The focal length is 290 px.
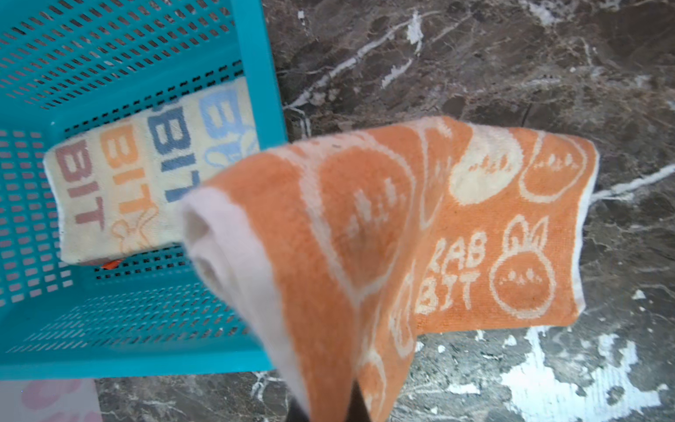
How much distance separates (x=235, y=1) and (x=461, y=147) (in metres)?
0.137

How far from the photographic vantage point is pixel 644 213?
0.209m

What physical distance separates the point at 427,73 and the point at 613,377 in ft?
0.815

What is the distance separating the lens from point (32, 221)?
29.9 cm

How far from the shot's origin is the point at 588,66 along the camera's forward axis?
0.682 feet

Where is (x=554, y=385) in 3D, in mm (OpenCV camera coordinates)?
(164, 124, 232)

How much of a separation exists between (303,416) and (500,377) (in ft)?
0.763

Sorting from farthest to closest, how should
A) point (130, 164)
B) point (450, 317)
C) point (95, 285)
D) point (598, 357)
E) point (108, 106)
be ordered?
point (95, 285), point (108, 106), point (130, 164), point (598, 357), point (450, 317)

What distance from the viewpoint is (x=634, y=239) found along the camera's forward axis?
212mm

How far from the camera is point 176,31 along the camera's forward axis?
0.238 meters

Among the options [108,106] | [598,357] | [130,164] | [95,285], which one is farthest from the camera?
[95,285]

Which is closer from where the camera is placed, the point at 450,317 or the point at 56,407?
the point at 450,317

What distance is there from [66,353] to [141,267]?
10.4 cm

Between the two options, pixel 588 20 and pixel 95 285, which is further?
pixel 95 285

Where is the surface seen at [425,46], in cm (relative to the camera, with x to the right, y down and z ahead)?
(6.7, -12.0, 23.0)

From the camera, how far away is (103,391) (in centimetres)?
35.0

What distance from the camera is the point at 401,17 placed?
23.2 centimetres

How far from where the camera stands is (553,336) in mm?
229

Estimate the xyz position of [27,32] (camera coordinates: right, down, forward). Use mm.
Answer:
(-241, -130, 217)

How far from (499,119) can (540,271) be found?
105mm

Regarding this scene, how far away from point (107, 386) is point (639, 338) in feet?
1.711

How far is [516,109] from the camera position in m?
0.220
